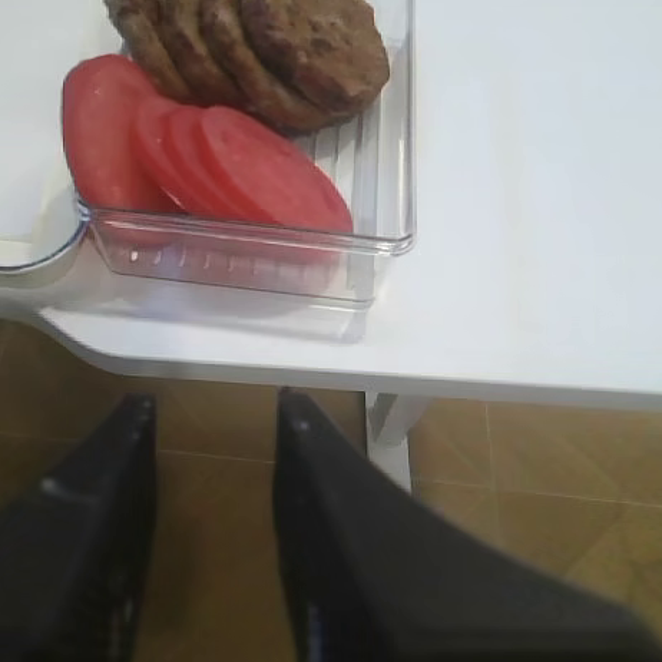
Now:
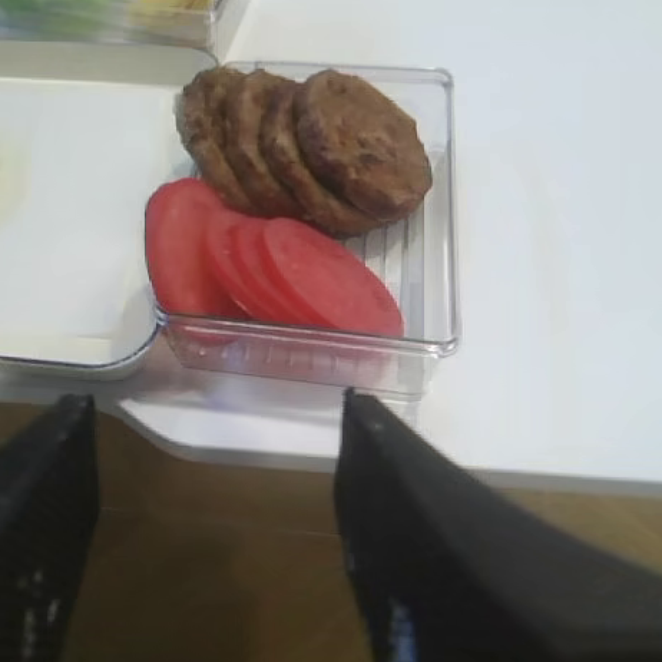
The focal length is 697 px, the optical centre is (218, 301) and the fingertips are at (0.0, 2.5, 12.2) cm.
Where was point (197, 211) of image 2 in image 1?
[125, 94]
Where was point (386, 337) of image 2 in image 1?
[335, 234]
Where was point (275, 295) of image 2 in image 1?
[213, 189]
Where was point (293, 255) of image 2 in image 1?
[234, 146]
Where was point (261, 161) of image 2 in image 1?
[200, 41]
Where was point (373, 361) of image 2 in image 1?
[320, 267]
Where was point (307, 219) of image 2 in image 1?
[251, 111]
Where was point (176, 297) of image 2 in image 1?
[101, 189]
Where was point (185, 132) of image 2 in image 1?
[113, 4]
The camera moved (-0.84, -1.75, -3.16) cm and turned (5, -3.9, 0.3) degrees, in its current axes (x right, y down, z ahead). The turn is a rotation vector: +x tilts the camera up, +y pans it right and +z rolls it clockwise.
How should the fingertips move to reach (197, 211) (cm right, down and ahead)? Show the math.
Same point in image 1: (125, 94)
Lens distortion: small
Corrected for the turn = (125, 94) rotated by (-5, 3.9, -0.3) degrees = (174, 160)
Disparity in y = 160 - 211 = -51 px
Pixels from centre = 160 - 301 = -141 px
Depth = (focal length * move down - pixels from centre * move ahead) / disparity = (697 * (-1.75) - (-141) * (-3.16)) / (-51) = (-1219.75 - 445.56) / (-51) = -1665.31 / (-51) = 32.7 cm
Right of the camera = (x - centre x) * depth / focal length = (197 - 218) * 32.7 / 697 = -1.0 cm
Down from the camera = (y - centre y) * depth / focal length = (211 - 301) * 32.7 / 697 = -4.2 cm
From the fingertips = (right, down, depth) - fingertips = (-1.0, -4.2, 32.7) - (0.0, 2.5, 12.2) = (-1.0, -6.7, 20.5) cm
Between the fingers? no
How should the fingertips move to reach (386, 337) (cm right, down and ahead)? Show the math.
Same point in image 1: (335, 234)
Lens distortion: small
Corrected for the turn = (335, 234) rotated by (-5, 3.9, -0.3) degrees = (384, 294)
Disparity in y = 294 - 337 = -43 px
Pixels from centre = 294 - 301 = -7 px
Depth = (focal length * move down - pixels from centre * move ahead) / disparity = (697 * (-1.75) - (-7) * (-3.16)) / (-43) = (-1219.75 - 22.12) / (-43) = -1241.87 / (-43) = 28.9 cm
Right of the camera = (x - centre x) * depth / focal length = (386 - 218) * 28.9 / 697 = 7.0 cm
Down from the camera = (y - centre y) * depth / focal length = (337 - 301) * 28.9 / 697 = 1.5 cm
From the fingertips = (right, down, depth) - fingertips = (7.0, 1.5, 28.9) - (0.0, 2.5, 12.2) = (7.0, -1.0, 16.7) cm
Between the fingers? no
